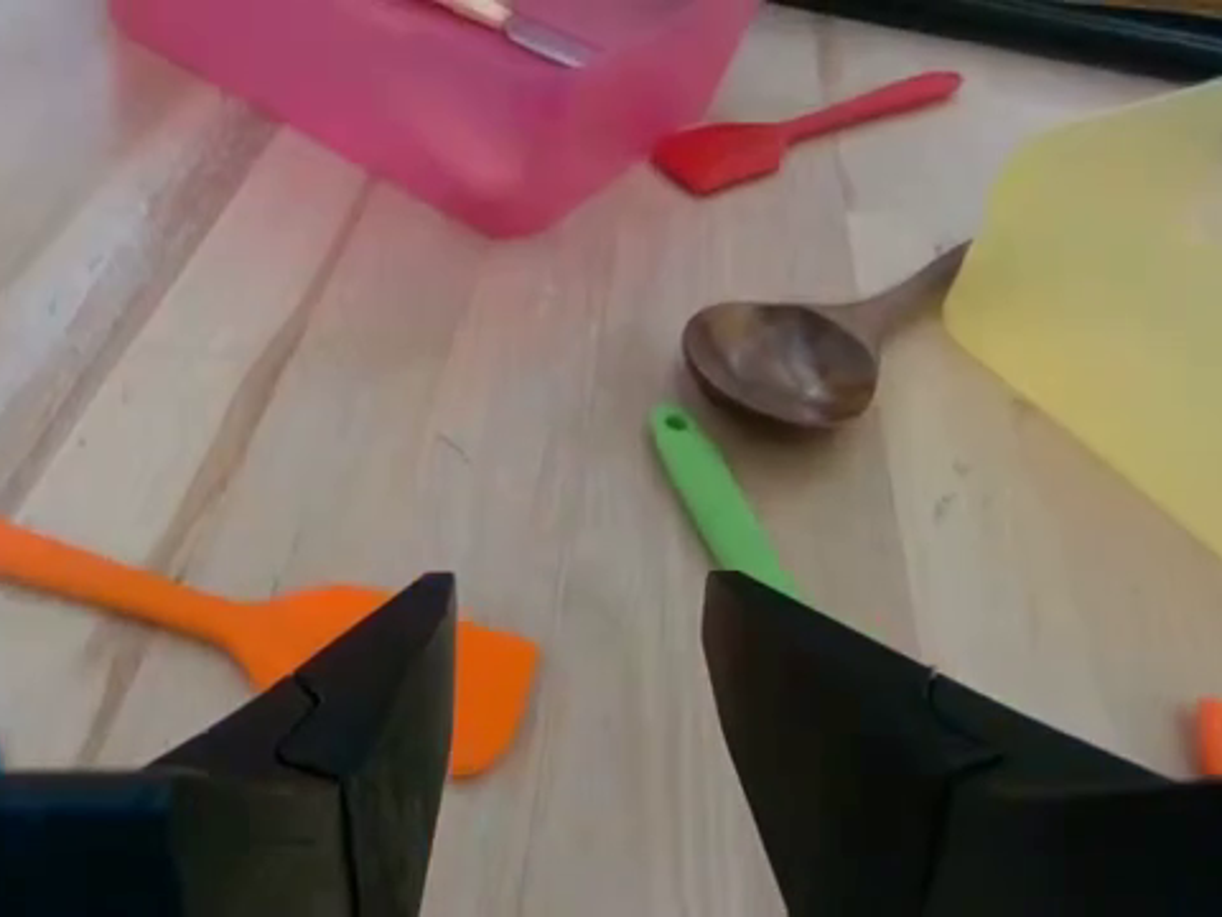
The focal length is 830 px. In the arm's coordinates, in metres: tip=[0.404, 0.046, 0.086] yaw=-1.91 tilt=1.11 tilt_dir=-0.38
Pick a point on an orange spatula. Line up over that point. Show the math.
Orange spatula: at (62, 574)
Going straight down, the gripper lands at: (508, 833)
Error right in the picture: about -0.106 m
Error up in the picture: about 0.051 m
Picture right, in the arm's axes = (cos(yaw), sin(yaw)) = (cos(-1.91), sin(-1.91)) = (-0.333, -0.943)
Picture up, in the arm's axes = (-sin(yaw), cos(yaw)) = (0.943, -0.333)
Move = error right * picture right + error up * picture up = -0.106 * (-0.333, -0.943) + 0.051 * (0.943, -0.333) = (0.083, 0.083) m
Goal = tip + move = (0.404, 0.046) + (0.083, 0.083) = (0.487, 0.129) m
Length of the move = sqrt(0.083^2 + 0.083^2) = 0.117 m
Lined up before the move (within 0.02 m)? 0.117 >= 0.02, so no
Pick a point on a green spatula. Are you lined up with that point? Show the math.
Green spatula: at (714, 497)
Going straight down, the gripper lands at: (508, 833)
Error right in the picture: about 0.056 m
Error up in the picture: about 0.088 m
Picture right, in the arm's axes = (cos(yaw), sin(yaw)) = (cos(-1.91), sin(-1.91)) = (-0.333, -0.943)
Picture up, in the arm's axes = (-sin(yaw), cos(yaw)) = (0.943, -0.333)
Move = error right * picture right + error up * picture up = 0.056 * (-0.333, -0.943) + 0.088 * (0.943, -0.333) = (0.064, -0.082) m
Goal = tip + move = (0.404, 0.046) + (0.064, -0.082) = (0.468, -0.036) m
Length of the move = sqrt(0.064^2 + (-0.082)^2) = 0.104 m
Lined up (within 0.02 m)? 0.104 >= 0.02, so no
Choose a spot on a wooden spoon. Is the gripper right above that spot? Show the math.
Wooden spoon: at (785, 357)
Going straight down, the gripper lands at: (508, 833)
Error right in the picture: about 0.086 m
Error up in the picture: about 0.141 m
Picture right, in the arm's axes = (cos(yaw), sin(yaw)) = (cos(-1.91), sin(-1.91)) = (-0.333, -0.943)
Picture up, in the arm's axes = (-sin(yaw), cos(yaw)) = (0.943, -0.333)
Move = error right * picture right + error up * picture up = 0.086 * (-0.333, -0.943) + 0.141 * (0.943, -0.333) = (0.104, -0.128) m
Goal = tip + move = (0.404, 0.046) + (0.104, -0.128) = (0.508, -0.082) m
Length of the move = sqrt(0.104^2 + (-0.128)^2) = 0.165 m
Lined up (within 0.02 m)? 0.165 >= 0.02, so no
